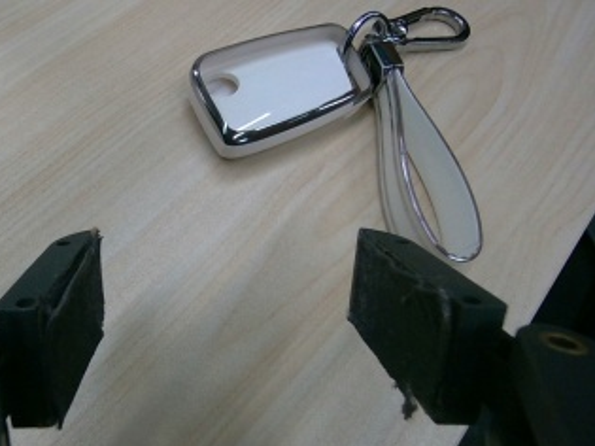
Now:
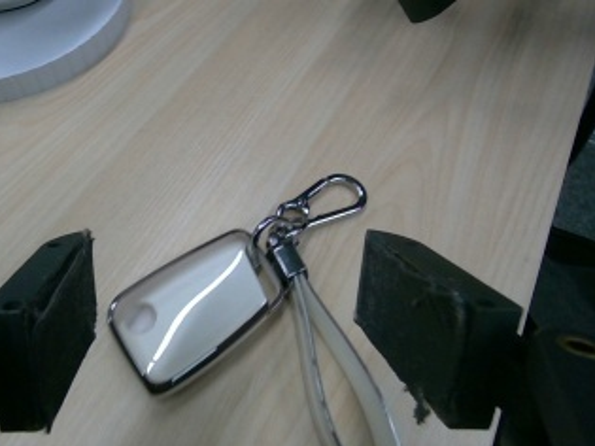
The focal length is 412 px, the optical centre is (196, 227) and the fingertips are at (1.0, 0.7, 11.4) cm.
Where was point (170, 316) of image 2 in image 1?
[253, 88]
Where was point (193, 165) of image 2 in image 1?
out of view
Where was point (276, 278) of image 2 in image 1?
[367, 77]
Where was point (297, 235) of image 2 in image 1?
[395, 42]
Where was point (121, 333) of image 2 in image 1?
[207, 91]
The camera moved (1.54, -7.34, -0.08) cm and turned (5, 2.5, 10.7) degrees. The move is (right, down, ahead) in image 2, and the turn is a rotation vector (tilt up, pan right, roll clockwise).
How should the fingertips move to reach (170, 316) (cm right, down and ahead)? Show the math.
Match in image 1: (253, 88)
Lens distortion: small
Without the rotation = (253, 88) rotated by (-5, -2.5, -10.7) degrees = (211, 121)
Disparity in y = 121 - 316 = -195 px
Pixels from centre = 121 - 227 = -106 px
Depth = (focal length × move down - pixels from centre × move ahead) / disparity = (412 × (-7.34) - (-106) × (-0.08)) / (-195) = (-3024.08 - 8.48) / (-195) = -3032.56 / (-195) = 15.6 cm
Right of the camera = (x - centre x) × depth / focal length = (170 - 196) × 15.6 / 412 = -1.0 cm
Down from the camera = (y - centre y) × depth / focal length = (316 - 227) × 15.6 / 412 = 3.4 cm
From the fingertips = (right, down, depth) - fingertips = (-1.0, 3.4, 15.6) - (1.0, 0.7, 11.4) = (-2.0, 2.7, 4.2) cm
Is that point where the fingertips would close? no
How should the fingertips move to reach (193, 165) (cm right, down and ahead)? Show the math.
Match in image 1: out of view, so can't triangulate
Depth by eye ≈ 20.3 cm
Right of the camera = (x - centre x) × depth / focal length = (193 - 196) × 20.3 / 412 = -0.1 cm
Down from the camera = (y - centre y) × depth / focal length = (165 - 227) × 20.3 / 412 = -3.1 cm
From the fingertips = (right, down, depth) - fingertips = (-0.1, -3.1, 20.3) - (1.0, 0.7, 11.4) = (-1.1, -3.8, 8.9) cm
Is that point where the fingertips would close? no
